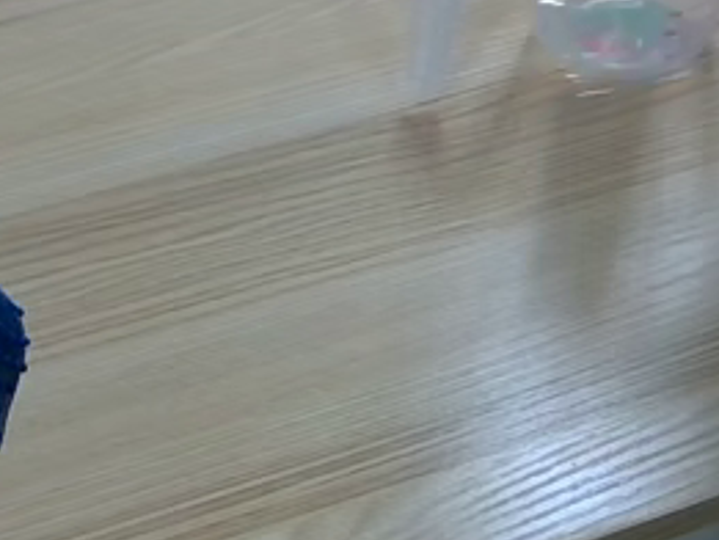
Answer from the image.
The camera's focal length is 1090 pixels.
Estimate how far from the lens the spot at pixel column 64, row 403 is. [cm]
It's roughly 34.8 centimeters from the lens.
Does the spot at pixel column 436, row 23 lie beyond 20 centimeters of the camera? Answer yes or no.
Yes.
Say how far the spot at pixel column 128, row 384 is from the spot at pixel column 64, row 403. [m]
I'd say 0.021 meters.
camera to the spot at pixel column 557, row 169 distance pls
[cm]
Roughly 40.2 centimeters from the viewpoint.
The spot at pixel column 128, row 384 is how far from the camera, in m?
The camera is 0.351 meters from the spot at pixel column 128, row 384.
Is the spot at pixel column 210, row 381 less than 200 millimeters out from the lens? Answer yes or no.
No.
